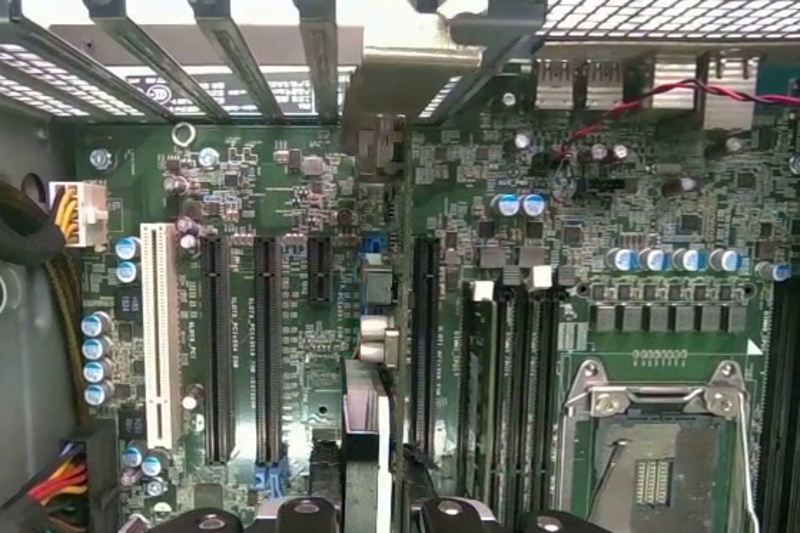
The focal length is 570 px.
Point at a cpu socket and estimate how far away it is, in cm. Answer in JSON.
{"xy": [656, 470], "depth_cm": 22.8}
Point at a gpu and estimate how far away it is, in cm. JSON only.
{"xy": [365, 440], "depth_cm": 12.9}
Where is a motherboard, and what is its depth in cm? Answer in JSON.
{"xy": [315, 354], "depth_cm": 22.4}
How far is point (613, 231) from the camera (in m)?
0.22
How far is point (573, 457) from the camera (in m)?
0.23
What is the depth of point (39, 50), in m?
0.12
